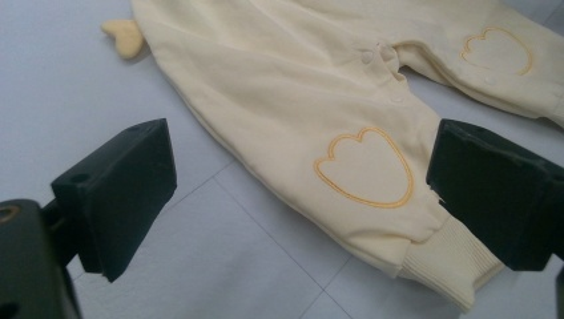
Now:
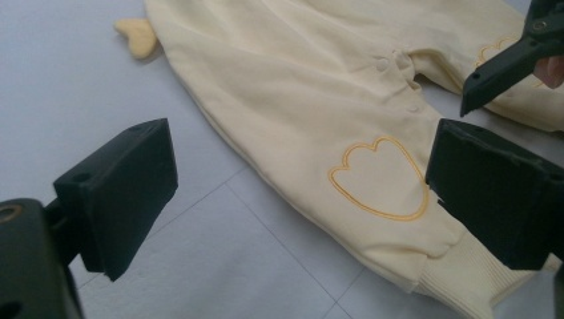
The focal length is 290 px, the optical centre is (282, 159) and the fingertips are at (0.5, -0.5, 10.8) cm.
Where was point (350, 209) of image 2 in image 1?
[335, 198]
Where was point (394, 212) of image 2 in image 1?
[378, 199]
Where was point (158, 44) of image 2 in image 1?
[145, 43]
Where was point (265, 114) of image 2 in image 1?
[251, 109]
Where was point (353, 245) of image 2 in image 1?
[337, 232]
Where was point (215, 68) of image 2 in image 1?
[201, 65]
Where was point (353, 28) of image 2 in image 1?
[338, 23]
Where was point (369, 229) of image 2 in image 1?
[353, 217]
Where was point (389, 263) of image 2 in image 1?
[373, 249]
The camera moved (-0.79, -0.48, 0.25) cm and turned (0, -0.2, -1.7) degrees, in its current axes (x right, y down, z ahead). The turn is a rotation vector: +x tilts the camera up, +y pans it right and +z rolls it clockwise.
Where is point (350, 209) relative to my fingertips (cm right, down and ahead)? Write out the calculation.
In image 1: (335, 198)
Lens distortion: small
With the camera's turn undone = (335, 198) rotated by (0, 0.2, 1.7) degrees = (335, 200)
Parallax in x = 335 - 350 = -15 px
Pixels from centre = 335 - 282 = 53 px
Depth = (focal length × move right - pixels from centre × move ahead) / parallax = (290 × (-0.79) - 53 × 0.25) / (-15) = (-229.1 - 13.25) / (-15) = -242.35 / (-15) = 16.2 cm
Right of the camera = (x - centre x) × depth / focal length = (350 - 282) × 16.2 / 290 = 3.8 cm
Down from the camera = (y - centre y) × depth / focal length = (209 - 159) × 16.2 / 290 = 2.8 cm
Offset = (right, down, depth) - fingertips = (3.8, 2.8, 16.2) - (0.5, -0.5, 10.8) = (3.3, 3.3, 5.4) cm
Between the fingers? no
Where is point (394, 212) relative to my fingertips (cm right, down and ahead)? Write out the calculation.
In image 1: (378, 199)
Lens distortion: small
With the camera's turn undone = (378, 199) rotated by (0, 0.2, 1.7) degrees = (378, 202)
Parallax in x = 378 - 394 = -16 px
Pixels from centre = 378 - 282 = 96 px
Depth = (focal length × move right - pixels from centre × move ahead) / parallax = (290 × (-0.79) - 96 × 0.25) / (-16) = (-229.1 - 24) / (-16) = -253.1 / (-16) = 15.8 cm
Right of the camera = (x - centre x) × depth / focal length = (394 - 282) × 15.8 / 290 = 6.1 cm
Down from the camera = (y - centre y) × depth / focal length = (212 - 159) × 15.8 / 290 = 2.9 cm
Offset = (right, down, depth) - fingertips = (6.1, 2.9, 15.8) - (0.5, -0.5, 10.8) = (5.6, 3.4, 5.0) cm
Between the fingers? no
